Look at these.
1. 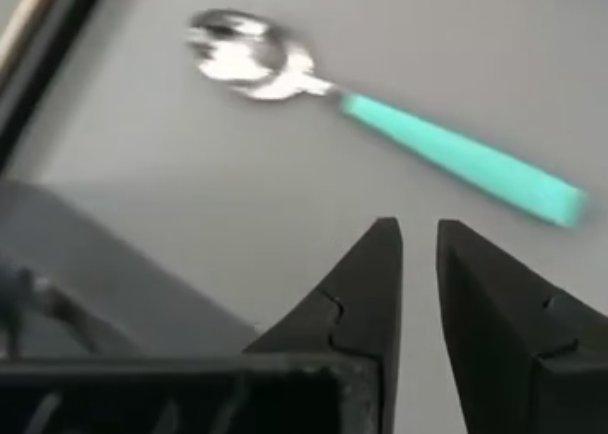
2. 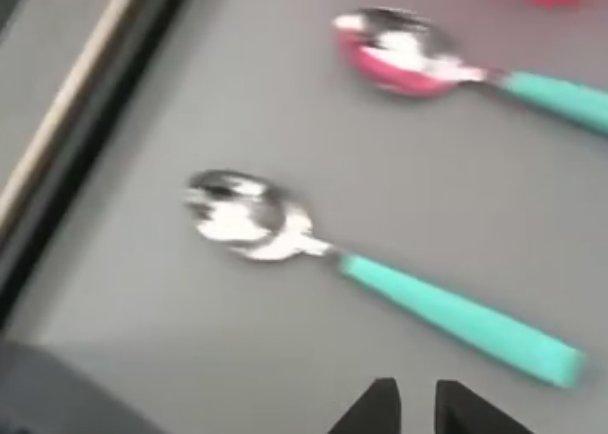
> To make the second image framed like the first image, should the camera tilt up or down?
down
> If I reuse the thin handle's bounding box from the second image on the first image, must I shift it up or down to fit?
up
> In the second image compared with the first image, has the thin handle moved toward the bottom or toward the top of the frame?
toward the bottom
